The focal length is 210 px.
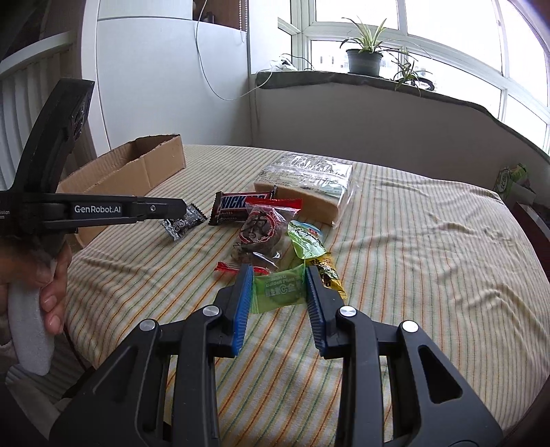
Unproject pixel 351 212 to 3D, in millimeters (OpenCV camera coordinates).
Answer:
(87, -6, 235)

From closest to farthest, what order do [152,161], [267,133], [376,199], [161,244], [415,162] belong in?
1. [161,244]
2. [376,199]
3. [152,161]
4. [415,162]
5. [267,133]

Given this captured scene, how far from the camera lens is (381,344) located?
62mm

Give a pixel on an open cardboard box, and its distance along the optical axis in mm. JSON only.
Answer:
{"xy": [138, 165], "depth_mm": 251}

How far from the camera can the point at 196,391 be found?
3.9 cm

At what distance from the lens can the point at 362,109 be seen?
62.2 cm

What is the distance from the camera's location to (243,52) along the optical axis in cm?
63.4

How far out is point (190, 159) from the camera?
15.63 inches

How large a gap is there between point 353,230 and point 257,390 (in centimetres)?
17.3

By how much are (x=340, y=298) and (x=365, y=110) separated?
72.8 cm

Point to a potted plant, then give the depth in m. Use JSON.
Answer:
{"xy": [364, 58], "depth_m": 0.566}

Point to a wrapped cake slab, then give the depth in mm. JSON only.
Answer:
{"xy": [309, 186], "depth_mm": 220}

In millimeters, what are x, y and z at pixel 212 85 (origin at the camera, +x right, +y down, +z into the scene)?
(-205, -427, 566)

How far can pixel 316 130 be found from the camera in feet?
2.42

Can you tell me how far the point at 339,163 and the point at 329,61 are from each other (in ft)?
4.54

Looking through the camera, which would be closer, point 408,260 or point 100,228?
point 408,260

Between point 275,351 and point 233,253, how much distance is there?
0.291 feet

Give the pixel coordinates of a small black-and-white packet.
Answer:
[182, 224]

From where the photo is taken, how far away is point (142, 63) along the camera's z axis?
31.9 cm

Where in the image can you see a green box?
(509, 179)

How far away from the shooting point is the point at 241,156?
1.272 ft

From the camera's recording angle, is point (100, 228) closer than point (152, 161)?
Yes

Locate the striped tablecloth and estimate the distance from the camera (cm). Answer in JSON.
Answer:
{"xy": [395, 261], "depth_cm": 17.0}
